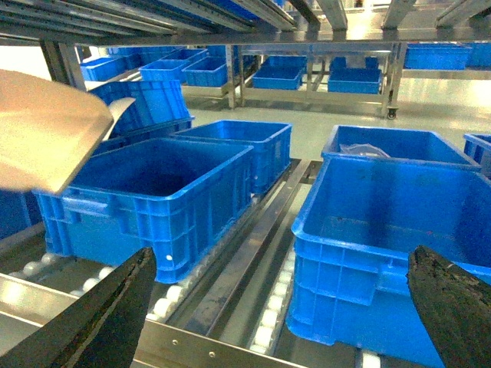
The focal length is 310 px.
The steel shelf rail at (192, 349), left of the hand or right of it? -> left
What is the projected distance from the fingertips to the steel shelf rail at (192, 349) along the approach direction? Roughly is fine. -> about 18cm
